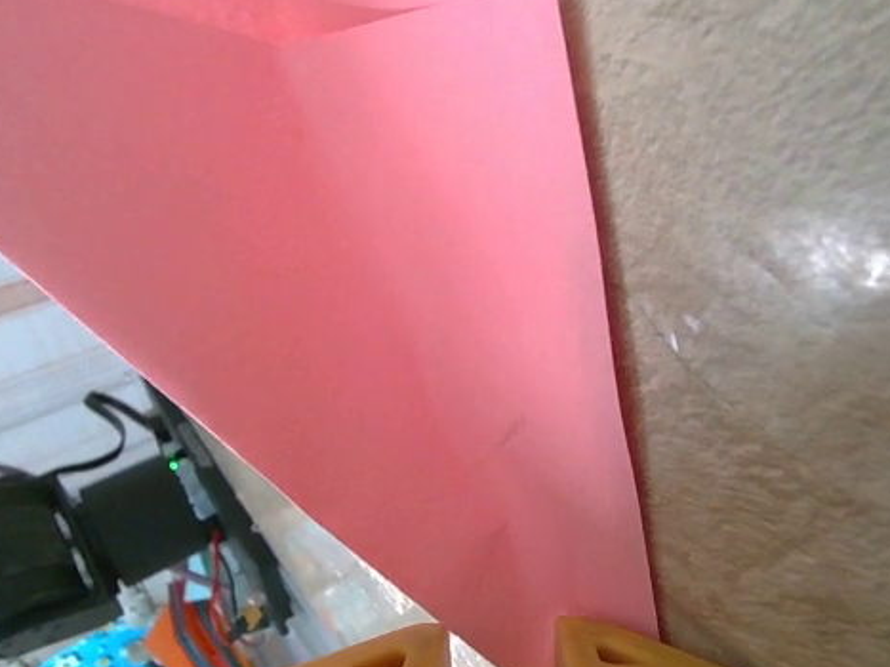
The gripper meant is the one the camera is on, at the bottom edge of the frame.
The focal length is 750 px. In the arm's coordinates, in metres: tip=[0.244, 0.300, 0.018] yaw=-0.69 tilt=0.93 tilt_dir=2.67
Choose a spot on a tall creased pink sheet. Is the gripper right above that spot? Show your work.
Tall creased pink sheet: pixel (328, 233)
Spot straight below the gripper: (549, 624)
Error right in the image ~ -0.037 m
Error up in the image ~ 0.042 m
Image right, in the arm's axes = (cos(yaw), sin(yaw)) = (cos(-0.69), sin(-0.69)) = (0.771, -0.637)
Image up, in the arm's axes = (-sin(yaw), cos(yaw)) = (0.637, 0.771)
Move = error right * image right + error up * image up = -0.037 * (0.771, -0.637) + 0.042 * (0.637, 0.771) = (-0.002, 0.056) m
New position = tip + move = (0.244, 0.300) + (-0.002, 0.056) = (0.242, 0.356) m
Distance to move = sqrt((-0.002)**2 + 0.056**2) = 0.056 m
Lined up (within 0.02 m)? 0.056 >= 0.02, so no
